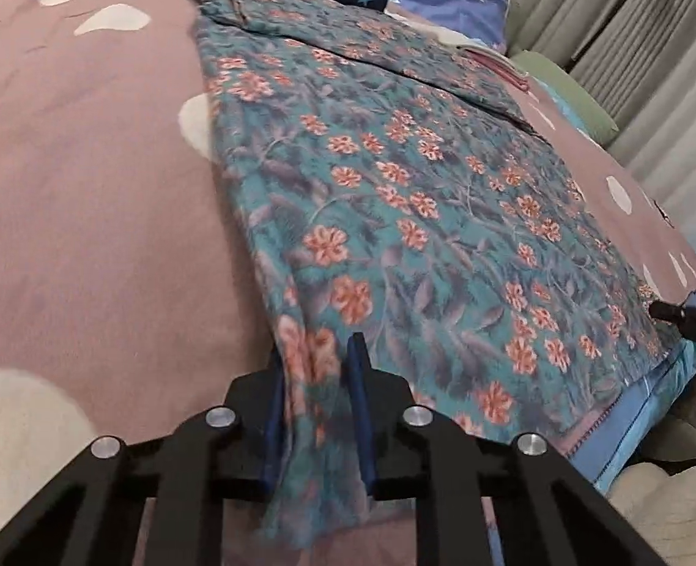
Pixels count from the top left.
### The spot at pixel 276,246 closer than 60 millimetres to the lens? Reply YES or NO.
NO

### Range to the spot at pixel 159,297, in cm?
11.8 centimetres

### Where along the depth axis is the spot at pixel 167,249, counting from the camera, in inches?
5.1 inches

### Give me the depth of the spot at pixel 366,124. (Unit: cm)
22.6 centimetres

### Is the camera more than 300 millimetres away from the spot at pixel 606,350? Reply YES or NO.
NO

